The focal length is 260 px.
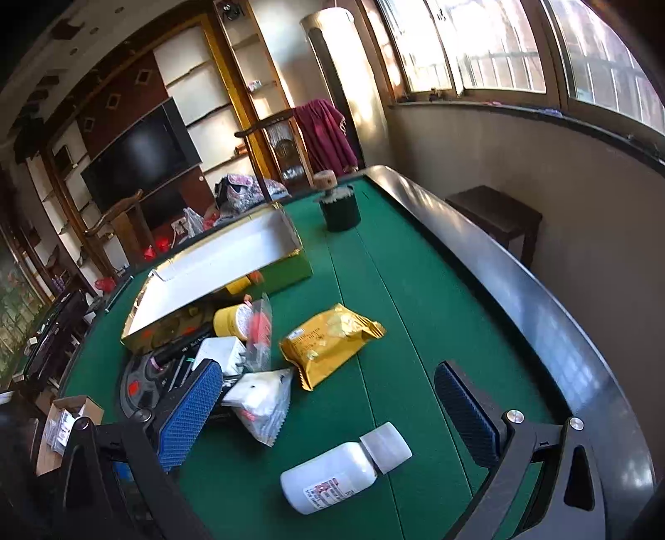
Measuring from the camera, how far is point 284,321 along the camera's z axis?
0.28 meters

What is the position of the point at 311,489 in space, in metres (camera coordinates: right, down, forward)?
(-0.010, 0.117, 0.113)

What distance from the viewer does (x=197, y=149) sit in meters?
1.76

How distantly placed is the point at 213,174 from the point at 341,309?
2228mm

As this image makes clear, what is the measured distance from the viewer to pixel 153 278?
452 millimetres

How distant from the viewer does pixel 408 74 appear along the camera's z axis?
125.8 cm

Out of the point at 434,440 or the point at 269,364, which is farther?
the point at 269,364

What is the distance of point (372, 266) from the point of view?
309mm

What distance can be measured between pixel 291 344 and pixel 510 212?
98.2 cm

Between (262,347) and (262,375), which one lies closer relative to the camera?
(262,375)

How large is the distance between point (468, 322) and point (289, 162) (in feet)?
3.78

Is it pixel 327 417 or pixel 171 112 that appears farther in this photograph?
pixel 171 112

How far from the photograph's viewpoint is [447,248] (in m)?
0.28

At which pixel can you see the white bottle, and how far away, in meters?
(341, 469), 0.120 meters

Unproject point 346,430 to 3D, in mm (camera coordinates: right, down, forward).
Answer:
(13, 107, 169)

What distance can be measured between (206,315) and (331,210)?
9.29 inches

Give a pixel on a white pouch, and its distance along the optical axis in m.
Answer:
[262,398], 0.175 m

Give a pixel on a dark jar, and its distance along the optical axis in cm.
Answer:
(341, 207), 37.3 cm

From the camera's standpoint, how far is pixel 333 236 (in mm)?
394

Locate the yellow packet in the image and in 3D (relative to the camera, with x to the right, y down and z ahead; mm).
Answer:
[328,340], at (0, 43, 202)

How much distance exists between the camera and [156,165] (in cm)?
164.2
